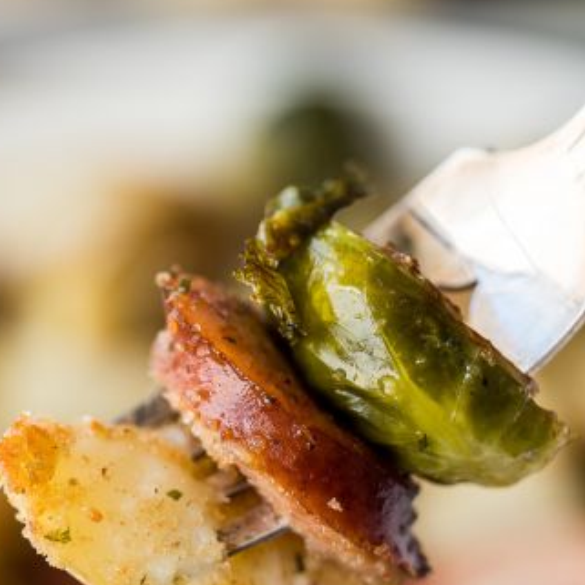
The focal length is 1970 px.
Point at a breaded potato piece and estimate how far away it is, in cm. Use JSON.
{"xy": [144, 534], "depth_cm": 17.7}
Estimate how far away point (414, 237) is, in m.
0.20
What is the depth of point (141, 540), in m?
0.18
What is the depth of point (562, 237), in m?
0.19
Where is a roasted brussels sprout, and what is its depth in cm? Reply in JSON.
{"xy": [394, 347], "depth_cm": 17.3}
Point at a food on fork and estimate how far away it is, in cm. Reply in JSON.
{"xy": [274, 441], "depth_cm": 17.2}
